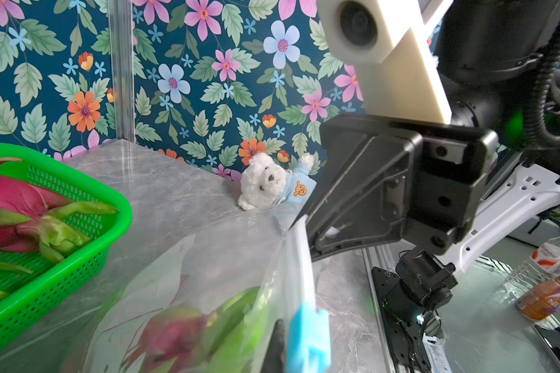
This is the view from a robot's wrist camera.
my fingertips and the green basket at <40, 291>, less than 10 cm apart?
nope
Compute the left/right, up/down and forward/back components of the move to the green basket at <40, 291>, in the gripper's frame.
24.6 cm to the left, then 8.9 cm down, then 10.0 cm forward
